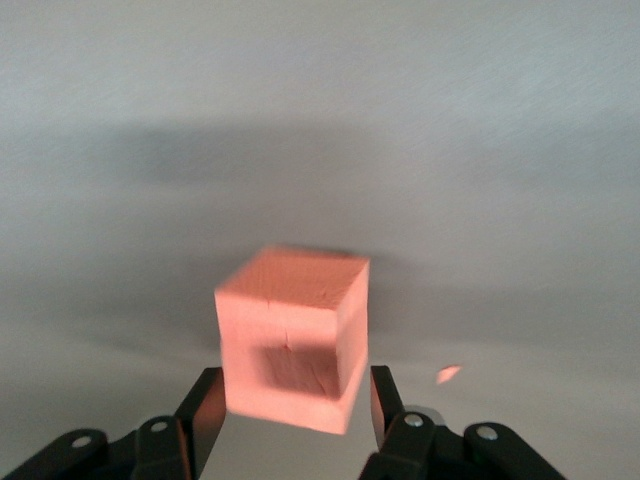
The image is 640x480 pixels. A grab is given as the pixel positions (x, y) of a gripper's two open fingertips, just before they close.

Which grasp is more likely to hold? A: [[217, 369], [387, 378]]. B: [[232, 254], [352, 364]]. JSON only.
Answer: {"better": "A", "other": "finger_hits_object"}

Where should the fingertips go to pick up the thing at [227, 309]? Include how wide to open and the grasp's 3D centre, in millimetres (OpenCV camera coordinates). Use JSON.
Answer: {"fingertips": [[215, 323], [381, 343]], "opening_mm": 84, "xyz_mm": [-13, 46, 194]}

